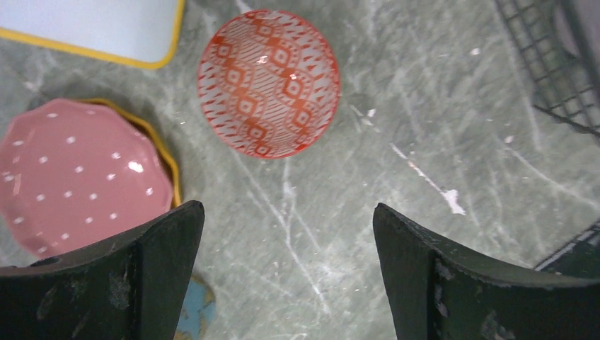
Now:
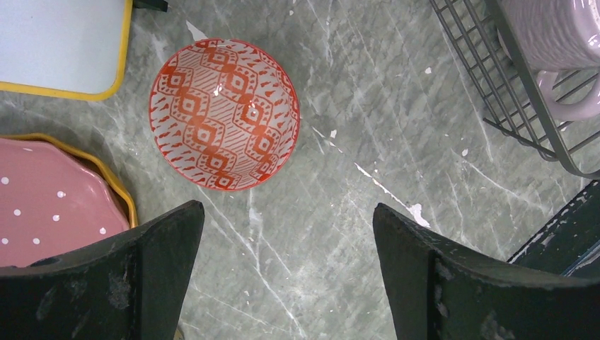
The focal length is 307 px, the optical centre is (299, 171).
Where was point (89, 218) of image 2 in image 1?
[139, 179]
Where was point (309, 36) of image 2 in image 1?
[353, 13]
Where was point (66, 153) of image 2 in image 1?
[122, 117]
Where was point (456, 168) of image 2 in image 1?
[498, 156]
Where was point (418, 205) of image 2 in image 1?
[454, 191]
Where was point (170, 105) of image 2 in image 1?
[217, 75]
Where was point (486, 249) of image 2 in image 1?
[524, 243]
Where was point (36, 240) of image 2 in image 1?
[93, 195]
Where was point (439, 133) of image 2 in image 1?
[482, 117]
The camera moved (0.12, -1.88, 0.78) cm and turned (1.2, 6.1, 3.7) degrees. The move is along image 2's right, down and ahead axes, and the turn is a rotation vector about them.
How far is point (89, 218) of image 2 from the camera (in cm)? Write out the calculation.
Same point in image 1: (139, 179)
Lens distortion: small
With the camera's turn undone = (139, 179) rotated by (-1.2, -6.1, -3.7) degrees = (96, 198)
Shift in y = 198 - 218 = -20 px
Pixels from centre = 198 - 171 = 27 px
Depth = (focal length * move down - pixels from centre * move ahead) / shift = (307 * (-1.88) - 27 * 0.78) / (-20) = (-577.16 - 21.06) / (-20) = -598.22 / (-20) = 29.9 cm
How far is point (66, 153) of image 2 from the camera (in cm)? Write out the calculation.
Same point in image 1: (122, 117)
Lens distortion: small
With the camera's turn undone = (122, 117) rotated by (-1.2, -6.1, -3.7) degrees = (73, 133)
Shift in y = 133 - 153 = -20 px
Pixels from centre = 133 - 171 = -38 px
Depth = (focal length * move down - pixels from centre * move ahead) / shift = (307 * (-1.88) - (-38) * 0.78) / (-20) = (-577.16 - (-29.64)) / (-20) = -547.52 / (-20) = 27.4 cm
